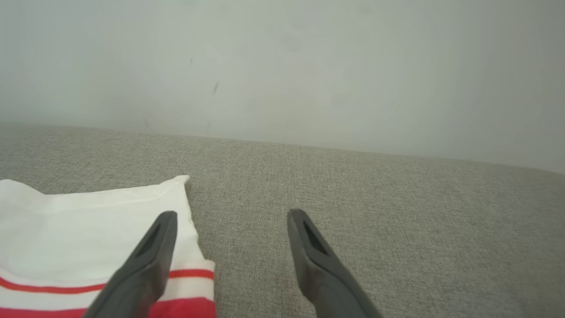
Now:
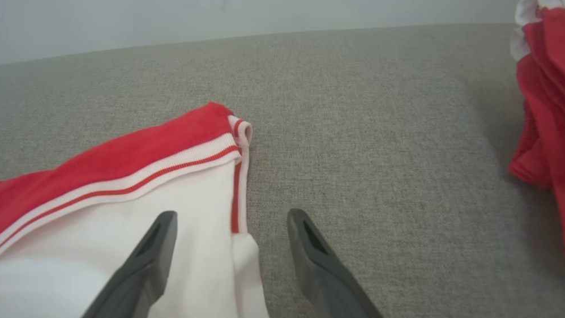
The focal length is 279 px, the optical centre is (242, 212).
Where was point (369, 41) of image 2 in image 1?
[366, 193]
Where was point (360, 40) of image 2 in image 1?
[354, 190]
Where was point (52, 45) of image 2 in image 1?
[0, 86]
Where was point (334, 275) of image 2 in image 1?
on the gripper
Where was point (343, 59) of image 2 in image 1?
[333, 222]
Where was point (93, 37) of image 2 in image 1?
[48, 88]
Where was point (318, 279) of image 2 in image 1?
on the gripper
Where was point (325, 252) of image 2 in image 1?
on the gripper
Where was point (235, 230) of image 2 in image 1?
moved
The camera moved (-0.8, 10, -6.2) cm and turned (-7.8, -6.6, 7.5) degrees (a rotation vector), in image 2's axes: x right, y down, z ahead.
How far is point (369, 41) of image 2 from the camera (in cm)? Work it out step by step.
Match in image 1: (366, 193)
Lens distortion: small
Corrected for the turn = (366, 193) rotated by (7.8, 6.6, -7.5) degrees = (404, 132)
Disparity in y = 132 - 41 = 91 px
Pixels from centre = 132 - 212 = -80 px
Depth = (focal length * move down - pixels from centre * move ahead) / disparity = (279 * 10 - (-80) * (-6.2)) / 91 = (2790 - 496) / 91 = 2294 / 91 = 25.2 cm
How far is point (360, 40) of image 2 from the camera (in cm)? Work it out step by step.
Match in image 1: (354, 190)
Lens distortion: small
Corrected for the turn = (354, 190) rotated by (7.8, 6.6, -7.5) degrees = (390, 131)
Disparity in y = 131 - 40 = 91 px
Pixels from centre = 131 - 212 = -81 px
Depth = (focal length * move down - pixels from centre * move ahead) / disparity = (279 * 10 - (-81) * (-6.2)) / 91 = (2790 - 502.2) / 91 = 2287.8 / 91 = 25.1 cm
